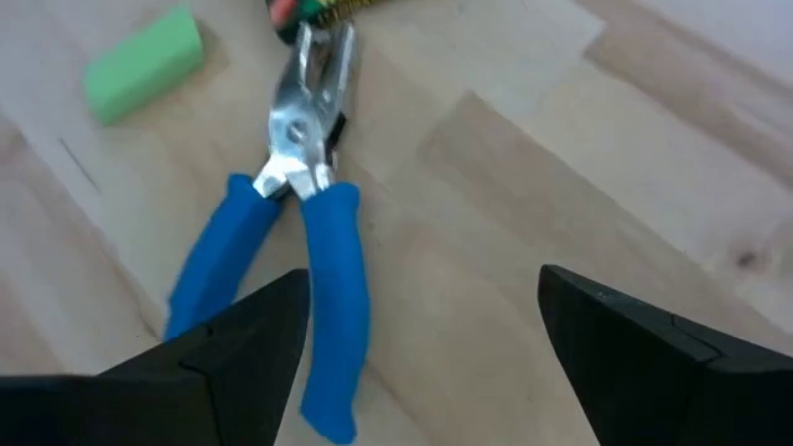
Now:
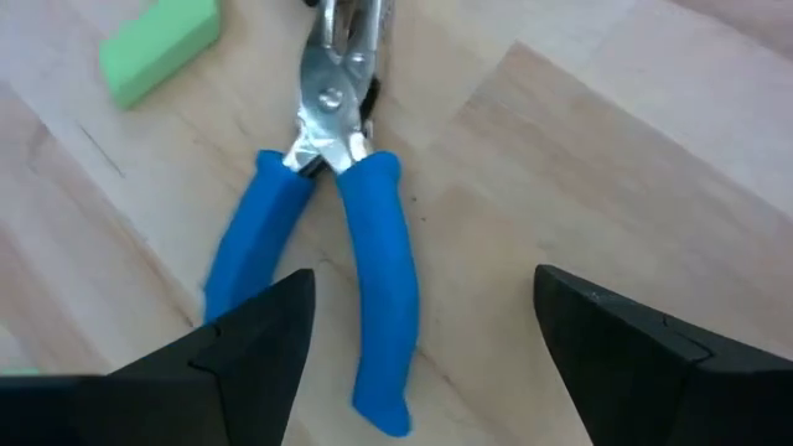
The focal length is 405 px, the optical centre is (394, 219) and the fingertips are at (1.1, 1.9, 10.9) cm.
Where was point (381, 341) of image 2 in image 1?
[331, 354]
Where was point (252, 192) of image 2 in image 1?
[221, 212]
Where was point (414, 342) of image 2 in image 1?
[364, 356]
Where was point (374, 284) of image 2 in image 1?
[330, 301]
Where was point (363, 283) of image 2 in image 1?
[318, 300]
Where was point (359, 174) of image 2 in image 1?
[323, 201]
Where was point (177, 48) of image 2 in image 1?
[161, 72]
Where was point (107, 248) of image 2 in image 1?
[76, 257]
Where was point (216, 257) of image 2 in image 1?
[183, 271]
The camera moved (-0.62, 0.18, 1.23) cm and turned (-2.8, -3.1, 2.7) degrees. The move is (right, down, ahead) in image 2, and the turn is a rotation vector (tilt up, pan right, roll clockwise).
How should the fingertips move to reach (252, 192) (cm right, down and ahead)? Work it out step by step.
In image 1: (221, 212)
Lens distortion: small
With the camera's turn undone = (221, 212) rotated by (2.8, 3.1, -2.7) degrees = (246, 200)
Disparity in y = 200 − 192 = 8 px, too small to triangulate
Estimated depth ≈ 12.3 cm
Right of the camera = (x − centre x) × depth ÷ focal length = (252 − 394) × 12.3 ÷ 405 = -4.3 cm
Down from the camera = (y − centre y) × depth ÷ focal length = (192 − 219) × 12.3 ÷ 405 = -0.8 cm
Offset = (right, down, depth) − fingertips = (-4.3, -0.8, 12.3) − (1.1, 1.9, 10.9) = (-5.4, -2.7, 1.4) cm
Between the fingers? no
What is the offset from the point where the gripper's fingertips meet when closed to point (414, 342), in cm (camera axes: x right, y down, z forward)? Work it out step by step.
In image 1: (364, 356)
Lens distortion: small
With the camera's turn undone = (364, 356) rotated by (2.8, 3.1, -2.7) degrees = (392, 335)
Disparity in x = 392 − 414 = -22 px
Pixels from centre = 392 − 394 = -2 px
Depth = (focal length × move right − pixels from centre × move ahead) ÷ disparity = (405 × (-0.62) − (-2) × 1.23) ÷ (-22) = (-251.1 − (-2.46)) ÷ (-22) = -248.64 ÷ (-22) = 11.3 cm
Right of the camera = (x − centre x) × depth ÷ focal length = (414 − 394) × 11.3 ÷ 405 = 0.6 cm
Down from the camera = (y − centre y) × depth ÷ focal length = (342 − 219) × 11.3 ÷ 405 = 3.4 cm
Offset = (right, down, depth) − fingertips = (0.6, 3.4, 11.3) − (1.1, 1.9, 10.9) = (-0.5, 1.5, 0.4) cm
Between the fingers? maybe
